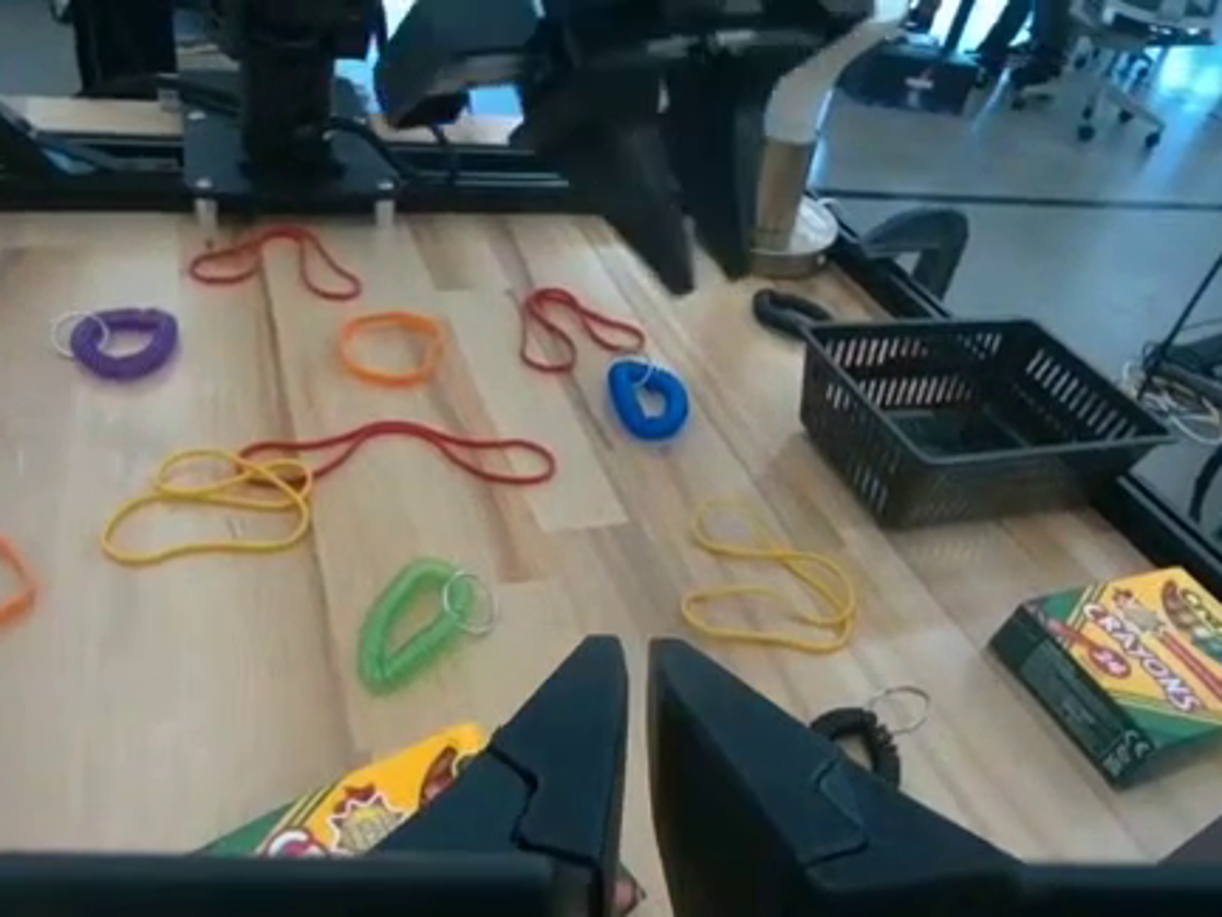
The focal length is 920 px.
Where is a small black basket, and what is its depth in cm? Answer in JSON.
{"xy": [968, 423], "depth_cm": 51.2}
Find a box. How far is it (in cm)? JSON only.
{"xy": [1155, 677], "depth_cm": 34.2}
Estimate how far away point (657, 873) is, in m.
0.28
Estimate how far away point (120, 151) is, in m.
0.58
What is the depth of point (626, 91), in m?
0.28
